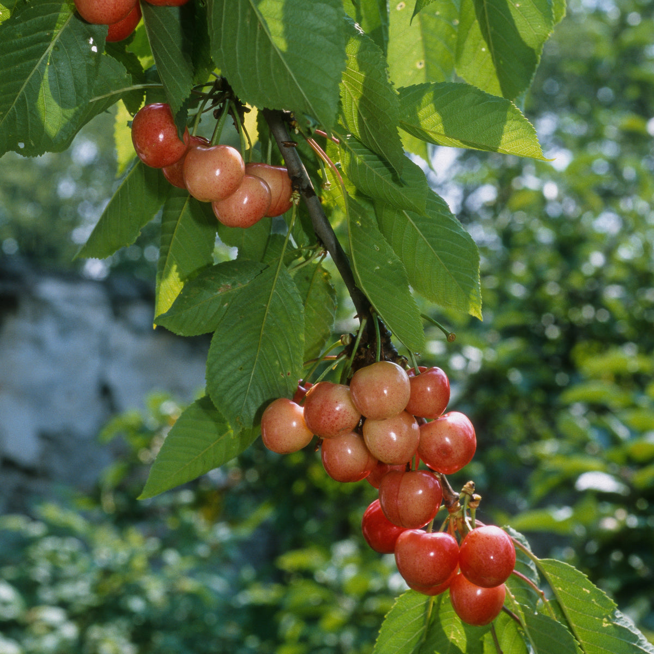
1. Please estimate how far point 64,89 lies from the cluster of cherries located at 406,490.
roughly 17.6 cm
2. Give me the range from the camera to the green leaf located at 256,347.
roughly 33.8 cm
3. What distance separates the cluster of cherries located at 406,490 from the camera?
roughly 32.9 cm
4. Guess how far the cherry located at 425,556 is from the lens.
roughly 33.1 cm
